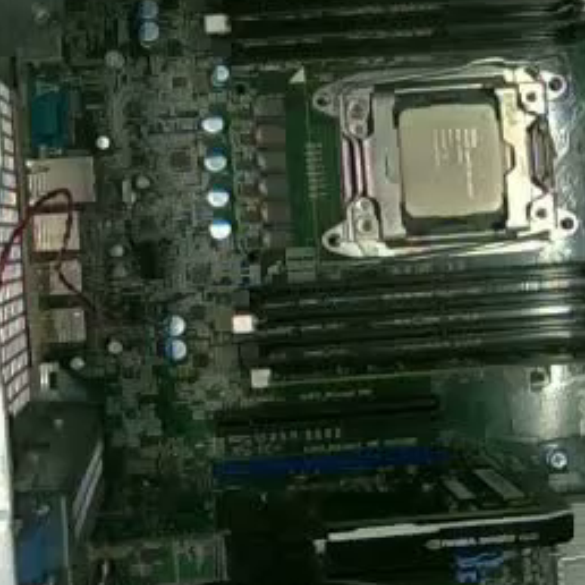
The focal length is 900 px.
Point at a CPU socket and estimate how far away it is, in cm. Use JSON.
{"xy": [447, 171], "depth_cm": 35.3}
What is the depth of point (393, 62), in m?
0.36
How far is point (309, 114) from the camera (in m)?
0.36
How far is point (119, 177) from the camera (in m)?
0.36
